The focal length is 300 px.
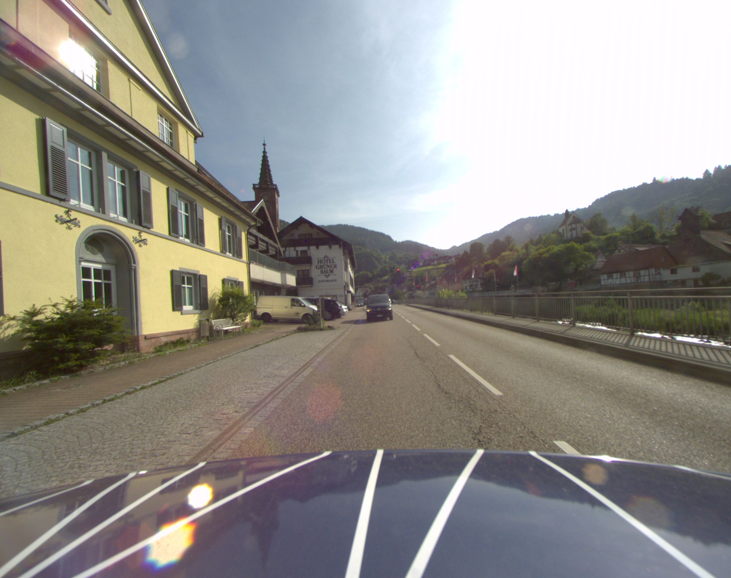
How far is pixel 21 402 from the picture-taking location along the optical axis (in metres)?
5.49

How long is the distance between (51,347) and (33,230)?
8.93ft

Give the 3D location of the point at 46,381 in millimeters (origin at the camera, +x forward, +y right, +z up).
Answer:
(6914, -7073, -2074)

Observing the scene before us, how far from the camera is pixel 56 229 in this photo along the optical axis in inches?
305

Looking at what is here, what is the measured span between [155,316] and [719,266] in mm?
75672

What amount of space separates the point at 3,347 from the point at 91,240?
3.58 m

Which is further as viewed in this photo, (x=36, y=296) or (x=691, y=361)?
(x=36, y=296)

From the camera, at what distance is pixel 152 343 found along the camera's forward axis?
411 inches

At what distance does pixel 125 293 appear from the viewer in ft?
32.2

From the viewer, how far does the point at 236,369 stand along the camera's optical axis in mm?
7695

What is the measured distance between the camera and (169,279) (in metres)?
11.6

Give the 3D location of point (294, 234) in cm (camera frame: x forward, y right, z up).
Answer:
(4364, -1001, 773)

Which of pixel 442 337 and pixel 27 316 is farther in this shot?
pixel 442 337

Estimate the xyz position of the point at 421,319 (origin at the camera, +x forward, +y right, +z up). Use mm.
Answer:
(23124, 4525, -2418)

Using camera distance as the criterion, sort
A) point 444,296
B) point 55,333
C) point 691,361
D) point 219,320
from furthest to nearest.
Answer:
point 444,296 > point 219,320 > point 55,333 > point 691,361

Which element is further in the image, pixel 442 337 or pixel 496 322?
pixel 496 322

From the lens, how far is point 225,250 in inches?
624

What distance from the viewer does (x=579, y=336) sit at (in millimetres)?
9017

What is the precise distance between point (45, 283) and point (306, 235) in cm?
3725

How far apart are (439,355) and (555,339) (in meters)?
3.79

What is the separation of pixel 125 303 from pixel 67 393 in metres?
4.55

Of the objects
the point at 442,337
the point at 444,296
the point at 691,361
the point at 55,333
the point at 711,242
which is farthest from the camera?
the point at 711,242

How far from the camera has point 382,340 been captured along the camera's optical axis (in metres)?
11.7
